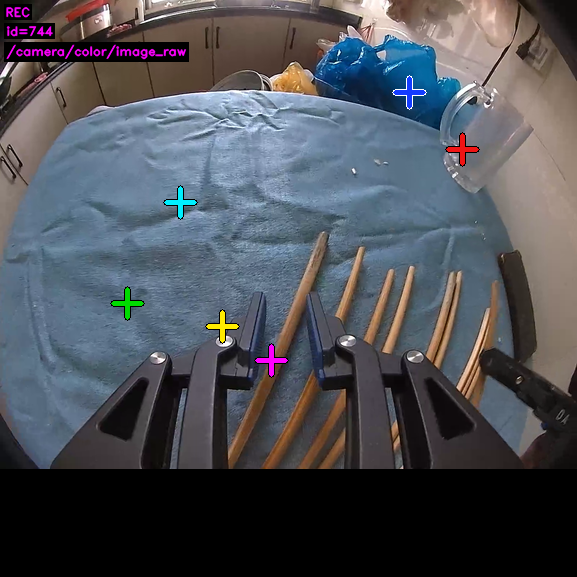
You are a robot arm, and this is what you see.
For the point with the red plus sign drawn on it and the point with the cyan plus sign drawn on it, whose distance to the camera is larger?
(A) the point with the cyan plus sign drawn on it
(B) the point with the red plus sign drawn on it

(B) the point with the red plus sign drawn on it

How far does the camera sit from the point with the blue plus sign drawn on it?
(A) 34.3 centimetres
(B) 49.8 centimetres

(A) 34.3 centimetres

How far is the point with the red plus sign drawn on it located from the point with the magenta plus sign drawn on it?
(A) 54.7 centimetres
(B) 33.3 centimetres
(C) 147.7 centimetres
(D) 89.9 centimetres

(B) 33.3 centimetres

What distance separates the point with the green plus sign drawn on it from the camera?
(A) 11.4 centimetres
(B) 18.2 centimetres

(A) 11.4 centimetres

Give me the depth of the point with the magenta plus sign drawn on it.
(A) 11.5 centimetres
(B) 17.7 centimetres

(A) 11.5 centimetres

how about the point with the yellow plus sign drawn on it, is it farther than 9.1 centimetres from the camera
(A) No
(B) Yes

(B) Yes

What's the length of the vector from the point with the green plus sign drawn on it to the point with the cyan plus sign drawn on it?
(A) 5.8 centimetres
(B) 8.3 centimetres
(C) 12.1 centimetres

(B) 8.3 centimetres

